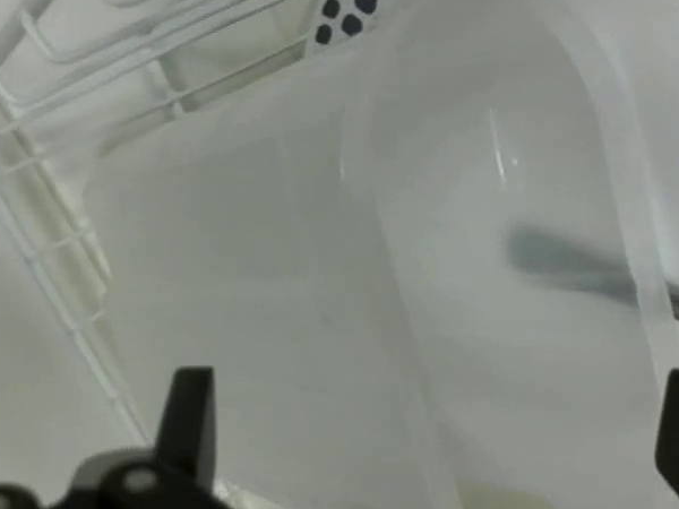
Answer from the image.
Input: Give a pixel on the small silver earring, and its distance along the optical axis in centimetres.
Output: I'd need a view that shows the small silver earring, and this one doesn't.
